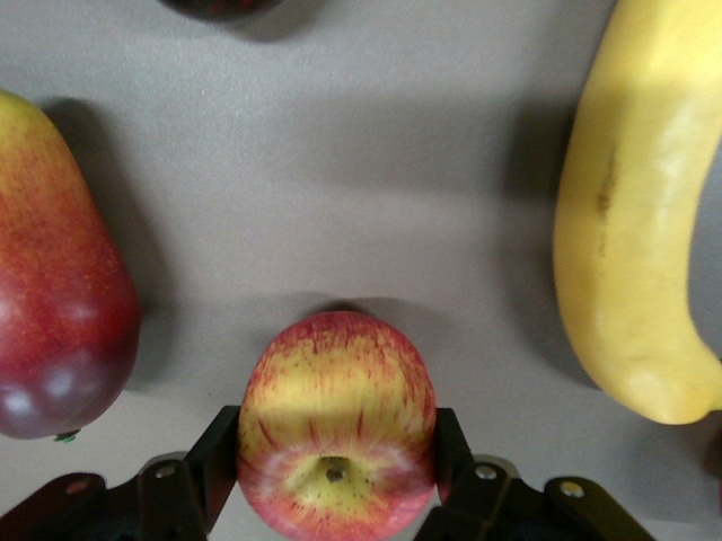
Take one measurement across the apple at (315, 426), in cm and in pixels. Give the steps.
Actual size ≈ 6.1 cm
Endpoints: (239, 426), (434, 426)
Apparent size = 434 - 239 = 195 px
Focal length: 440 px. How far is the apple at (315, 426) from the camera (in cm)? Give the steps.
Depth = focal length × actual size / apparent size = 440 × 6.1 / 195 = 13.8 cm
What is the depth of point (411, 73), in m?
0.153
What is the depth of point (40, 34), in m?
0.153
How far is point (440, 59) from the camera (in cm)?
15.1
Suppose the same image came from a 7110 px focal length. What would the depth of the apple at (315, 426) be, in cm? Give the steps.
Depth = focal length × actual size / apparent size = 7110 × 6.1 / 195 = 222.4 cm
